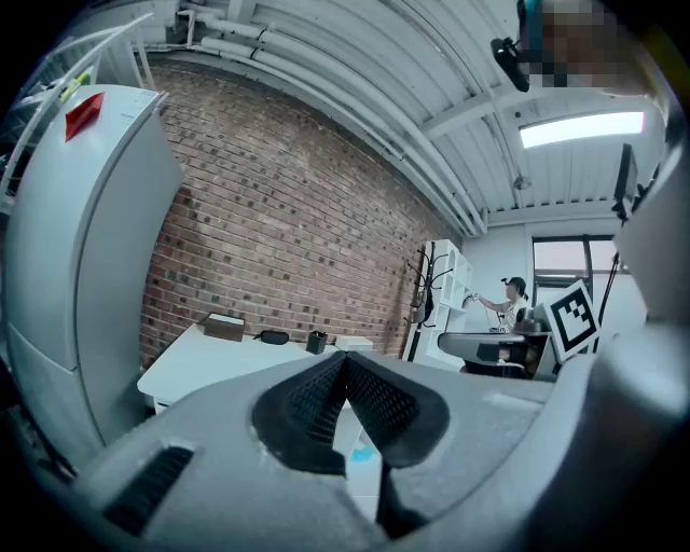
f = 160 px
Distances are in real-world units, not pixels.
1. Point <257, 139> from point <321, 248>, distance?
87.6 cm
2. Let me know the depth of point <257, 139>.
81.5 cm
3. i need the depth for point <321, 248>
111.0 cm
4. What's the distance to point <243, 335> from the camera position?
81.5 cm
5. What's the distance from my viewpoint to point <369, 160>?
133.8 cm
